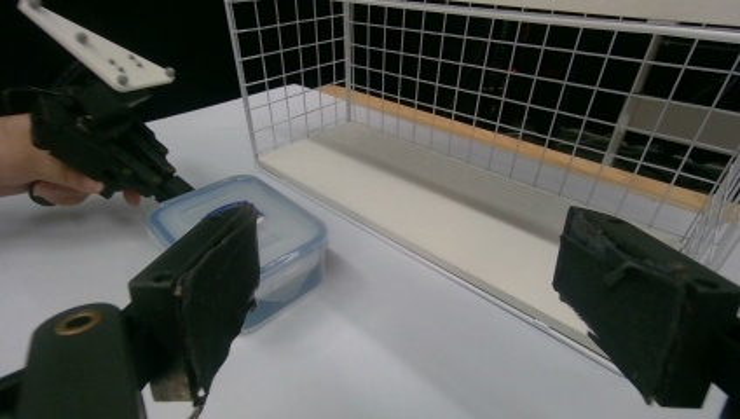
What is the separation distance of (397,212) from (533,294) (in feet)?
0.442

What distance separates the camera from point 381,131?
19.67 inches

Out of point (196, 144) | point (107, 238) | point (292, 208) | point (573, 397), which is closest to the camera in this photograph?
point (573, 397)

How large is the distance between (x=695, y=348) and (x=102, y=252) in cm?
38.1

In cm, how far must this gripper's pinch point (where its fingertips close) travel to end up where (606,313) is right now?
5.4

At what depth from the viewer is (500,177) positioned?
0.402 metres

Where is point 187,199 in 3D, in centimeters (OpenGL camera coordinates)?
(-14.2, 0.8, -29.6)

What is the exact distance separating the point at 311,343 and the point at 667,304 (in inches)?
8.53

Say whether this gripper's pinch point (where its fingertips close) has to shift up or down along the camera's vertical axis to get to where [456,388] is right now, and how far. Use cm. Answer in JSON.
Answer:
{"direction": "down", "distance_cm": 9.7}

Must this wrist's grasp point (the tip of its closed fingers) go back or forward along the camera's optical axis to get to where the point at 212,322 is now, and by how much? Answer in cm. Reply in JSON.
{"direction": "back", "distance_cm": 3.9}

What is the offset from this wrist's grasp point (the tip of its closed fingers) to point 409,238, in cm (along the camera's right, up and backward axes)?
(2.5, -1.5, -20.6)

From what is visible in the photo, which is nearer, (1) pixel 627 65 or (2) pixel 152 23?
(1) pixel 627 65

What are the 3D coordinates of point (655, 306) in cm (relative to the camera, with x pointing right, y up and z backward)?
(5.1, -1.7, -6.7)

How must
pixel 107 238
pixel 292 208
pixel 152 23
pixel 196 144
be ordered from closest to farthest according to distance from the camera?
pixel 292 208 → pixel 107 238 → pixel 196 144 → pixel 152 23

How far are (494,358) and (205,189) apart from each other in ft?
0.819

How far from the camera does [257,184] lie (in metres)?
0.316

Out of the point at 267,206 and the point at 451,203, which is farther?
the point at 451,203

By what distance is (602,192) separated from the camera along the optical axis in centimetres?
38.6

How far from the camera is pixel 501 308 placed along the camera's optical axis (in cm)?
27.1

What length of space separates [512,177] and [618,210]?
102 millimetres

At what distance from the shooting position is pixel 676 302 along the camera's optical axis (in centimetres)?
6.2

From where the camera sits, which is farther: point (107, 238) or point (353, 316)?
point (107, 238)

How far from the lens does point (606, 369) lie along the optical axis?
23.3 cm

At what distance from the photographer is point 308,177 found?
0.399m

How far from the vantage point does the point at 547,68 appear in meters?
0.412

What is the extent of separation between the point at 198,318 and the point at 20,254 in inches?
14.31

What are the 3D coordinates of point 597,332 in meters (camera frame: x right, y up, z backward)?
(0.050, -0.027, -0.082)
